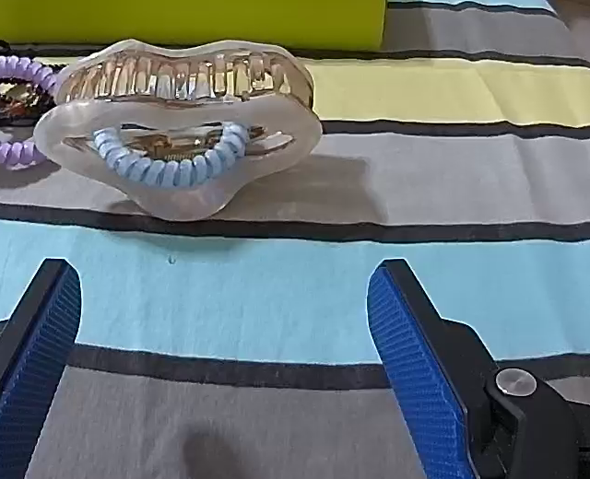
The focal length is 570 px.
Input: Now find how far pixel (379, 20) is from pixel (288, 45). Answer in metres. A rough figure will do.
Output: Estimated: 0.04 metres.
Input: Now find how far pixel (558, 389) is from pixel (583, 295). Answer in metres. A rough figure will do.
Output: Estimated: 0.04 metres.
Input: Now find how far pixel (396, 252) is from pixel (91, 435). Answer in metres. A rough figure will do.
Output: Estimated: 0.11 metres.
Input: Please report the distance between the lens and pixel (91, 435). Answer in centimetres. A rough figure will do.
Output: The camera is 14 centimetres from pixel (91, 435).
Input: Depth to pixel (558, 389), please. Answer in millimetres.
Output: It's roughly 149 millimetres from the lens.
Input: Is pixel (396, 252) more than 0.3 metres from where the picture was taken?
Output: Nope
